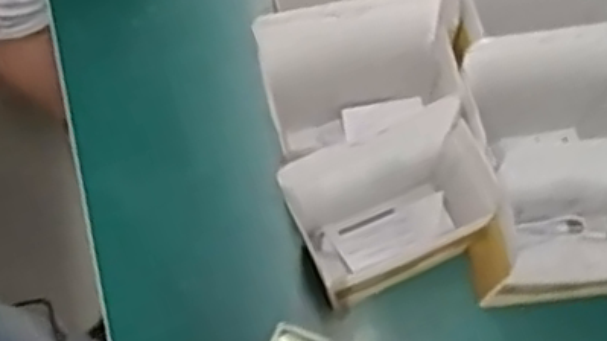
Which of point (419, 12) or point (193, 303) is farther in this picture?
point (193, 303)

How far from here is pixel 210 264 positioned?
762 mm

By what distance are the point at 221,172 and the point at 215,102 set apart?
0.202 feet

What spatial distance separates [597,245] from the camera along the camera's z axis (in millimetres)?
710

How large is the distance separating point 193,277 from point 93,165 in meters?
0.133

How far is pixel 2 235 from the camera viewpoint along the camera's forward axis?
2.084 meters

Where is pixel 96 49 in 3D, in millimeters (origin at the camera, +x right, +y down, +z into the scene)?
(-180, -106, 791)

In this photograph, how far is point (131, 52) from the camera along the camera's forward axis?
2.598ft

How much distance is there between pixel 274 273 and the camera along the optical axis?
752 mm

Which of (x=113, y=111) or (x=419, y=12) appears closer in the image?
(x=419, y=12)

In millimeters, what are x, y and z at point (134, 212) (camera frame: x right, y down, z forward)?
(-144, 36, 779)

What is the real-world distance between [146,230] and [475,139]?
12.94 inches

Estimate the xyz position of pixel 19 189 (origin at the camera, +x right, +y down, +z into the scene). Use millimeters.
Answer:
(-644, 42, 2076)

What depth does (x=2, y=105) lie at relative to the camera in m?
2.055

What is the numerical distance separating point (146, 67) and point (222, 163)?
10.7 centimetres

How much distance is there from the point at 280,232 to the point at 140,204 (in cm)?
12.3

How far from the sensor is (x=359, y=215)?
0.728 m

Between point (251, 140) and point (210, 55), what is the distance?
0.275 ft

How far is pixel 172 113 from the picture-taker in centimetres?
79.0

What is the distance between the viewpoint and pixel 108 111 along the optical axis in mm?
788
